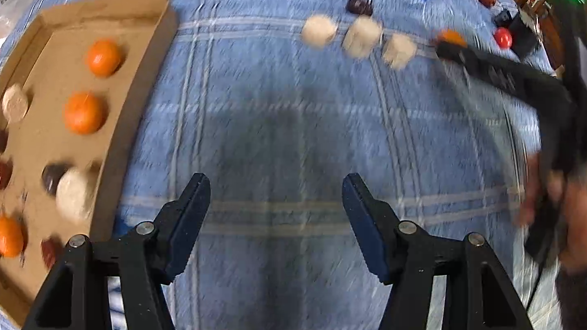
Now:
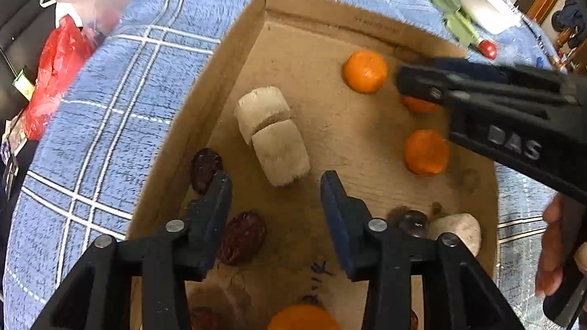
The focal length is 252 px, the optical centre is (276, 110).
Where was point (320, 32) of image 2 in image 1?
[75, 28]
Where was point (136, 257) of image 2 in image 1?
on the gripper
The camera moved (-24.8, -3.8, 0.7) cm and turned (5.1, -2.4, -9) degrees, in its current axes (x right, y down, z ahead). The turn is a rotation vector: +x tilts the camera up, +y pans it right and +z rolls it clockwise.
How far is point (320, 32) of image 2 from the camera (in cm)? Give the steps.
Match in image 1: (75, 28)
Lens distortion: too large to triangulate
Estimated depth ≈ 22.2 cm
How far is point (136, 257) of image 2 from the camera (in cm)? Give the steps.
Match in image 1: it moves with the camera, so can't triangulate
Estimated depth ≈ 6.3 cm
